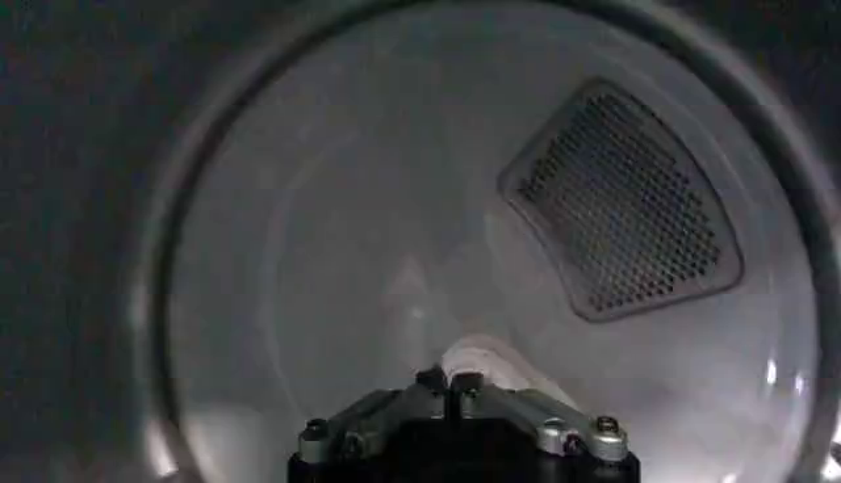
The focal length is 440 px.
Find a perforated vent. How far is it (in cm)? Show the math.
Location: (618, 198)
Endpoints: (558, 110), (676, 301)
Size in pixels = √((676 - 558)² + (301 - 110)²) = 225 px
True size ≈ 22.3 cm
Distance = focal length × true size / size in pixels = 440 × 22.3 / 225 = 43.6 cm
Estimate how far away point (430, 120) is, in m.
0.45
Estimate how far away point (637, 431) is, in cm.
42.0
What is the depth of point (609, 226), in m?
0.43
